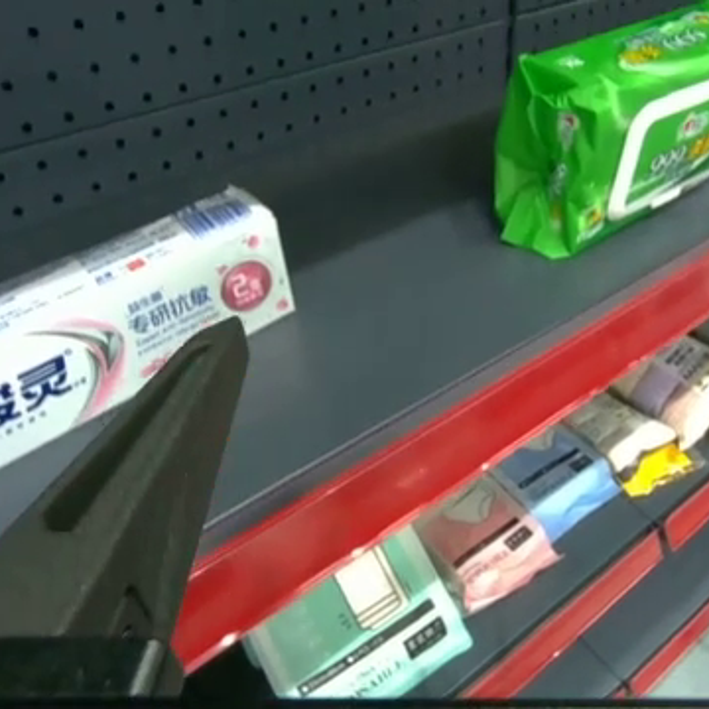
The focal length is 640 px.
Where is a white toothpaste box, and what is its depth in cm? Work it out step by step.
Pixel: (56, 375)
Edge pixels: (27, 273), (87, 419)
Span in pixels = sqrt((87 - 27)**2 + (419 - 273)**2) = 158 px
Physical span ~ 7.2 cm
Depth = focal length * physical span / span in pixels = 640 * 7.2 / 158 = 29.2 cm
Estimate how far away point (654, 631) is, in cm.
105.3
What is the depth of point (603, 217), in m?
0.39
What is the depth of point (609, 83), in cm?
32.4
